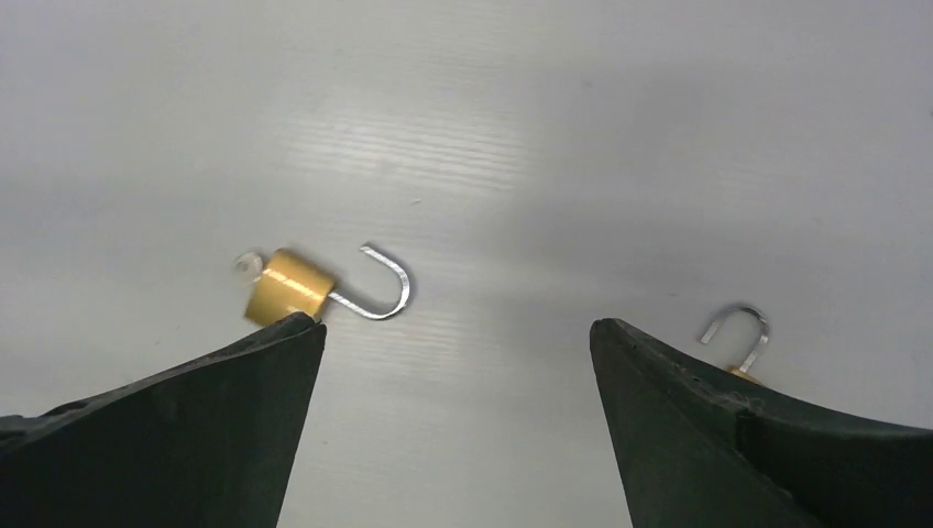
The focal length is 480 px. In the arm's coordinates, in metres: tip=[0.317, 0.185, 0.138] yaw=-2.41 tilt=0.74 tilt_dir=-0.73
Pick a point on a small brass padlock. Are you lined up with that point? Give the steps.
Small brass padlock: pixel (293, 288)
Going straight down, the gripper lands at: (480, 262)
Error right in the picture ≈ -0.108 m
Error up in the picture ≈ -0.016 m
Picture right, in the arm's axes = (cos(yaw), sin(yaw)) = (cos(-2.41), sin(-2.41)) = (-0.744, -0.668)
Picture up, in the arm's axes = (-sin(yaw), cos(yaw)) = (0.668, -0.744)
Move = error right × picture right + error up × picture up = -0.108 × (-0.744, -0.668) + (-0.016) × (0.668, -0.744) = (0.070, 0.084) m
Target = tip + move = (0.317, 0.185) + (0.070, 0.084) = (0.387, 0.269) m
Distance to move = √(0.070² + 0.084²) = 0.109 m
Lined up (within 0.02 m)? 0.109 ≥ 0.02, so no
